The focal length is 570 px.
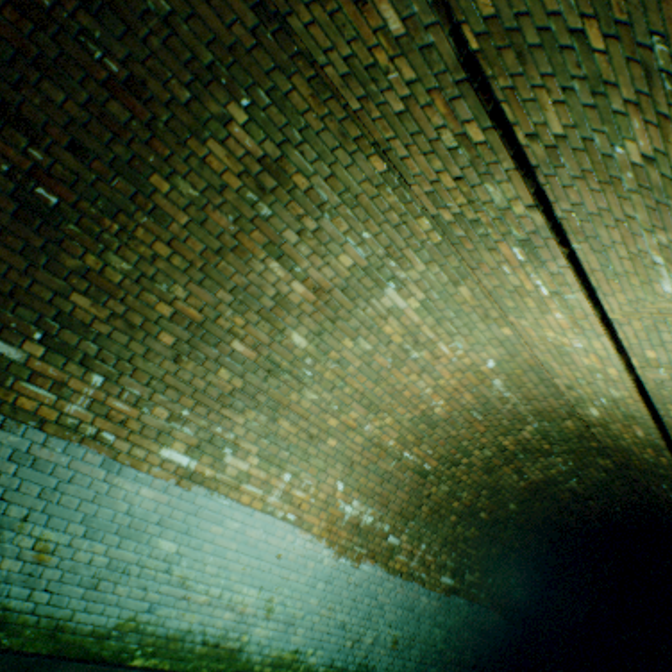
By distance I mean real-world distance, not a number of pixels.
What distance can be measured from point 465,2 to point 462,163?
0.92 m

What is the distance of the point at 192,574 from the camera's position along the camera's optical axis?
512cm

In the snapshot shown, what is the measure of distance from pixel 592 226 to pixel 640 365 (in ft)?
6.42

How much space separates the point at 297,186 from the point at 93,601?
3.66 meters

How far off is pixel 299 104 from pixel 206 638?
471cm

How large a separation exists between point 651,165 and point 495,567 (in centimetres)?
776

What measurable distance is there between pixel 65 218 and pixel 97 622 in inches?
125

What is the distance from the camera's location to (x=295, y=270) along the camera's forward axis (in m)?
4.85

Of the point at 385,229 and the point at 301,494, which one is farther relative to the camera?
the point at 301,494

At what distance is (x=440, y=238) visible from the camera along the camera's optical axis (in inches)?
179

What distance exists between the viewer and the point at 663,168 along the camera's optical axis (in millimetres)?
2649

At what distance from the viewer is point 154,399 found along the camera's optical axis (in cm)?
476

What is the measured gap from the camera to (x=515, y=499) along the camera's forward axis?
27.1ft

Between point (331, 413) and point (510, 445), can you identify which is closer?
point (331, 413)

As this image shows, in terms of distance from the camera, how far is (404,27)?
295 centimetres

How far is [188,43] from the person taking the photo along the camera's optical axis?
3584 mm

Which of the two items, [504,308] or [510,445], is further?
[510,445]

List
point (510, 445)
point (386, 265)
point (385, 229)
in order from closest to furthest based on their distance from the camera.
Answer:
1. point (385, 229)
2. point (386, 265)
3. point (510, 445)

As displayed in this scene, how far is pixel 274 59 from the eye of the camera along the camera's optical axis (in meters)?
3.60

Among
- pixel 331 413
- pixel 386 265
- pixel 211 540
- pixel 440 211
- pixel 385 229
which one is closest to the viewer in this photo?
pixel 440 211

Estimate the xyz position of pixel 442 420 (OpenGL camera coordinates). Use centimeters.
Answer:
(126, -102, -661)

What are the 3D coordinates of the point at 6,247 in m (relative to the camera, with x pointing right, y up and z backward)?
(-2.15, 0.55, -3.95)

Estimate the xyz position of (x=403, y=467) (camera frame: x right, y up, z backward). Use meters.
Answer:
(0.83, -1.63, -6.81)
